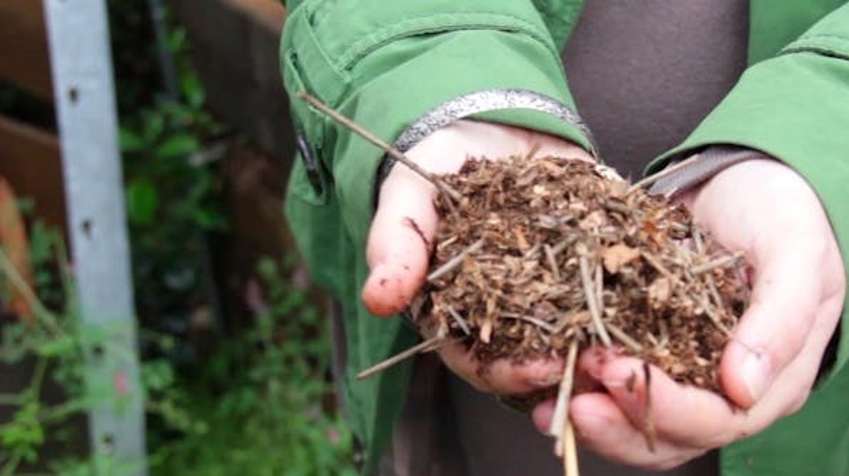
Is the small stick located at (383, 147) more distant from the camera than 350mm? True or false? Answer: true
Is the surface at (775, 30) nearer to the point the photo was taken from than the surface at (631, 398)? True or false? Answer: false
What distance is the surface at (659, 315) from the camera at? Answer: 785mm
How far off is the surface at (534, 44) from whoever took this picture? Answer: 867mm
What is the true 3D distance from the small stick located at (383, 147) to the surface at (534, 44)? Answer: 94mm
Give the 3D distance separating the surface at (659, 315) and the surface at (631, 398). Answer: 49mm
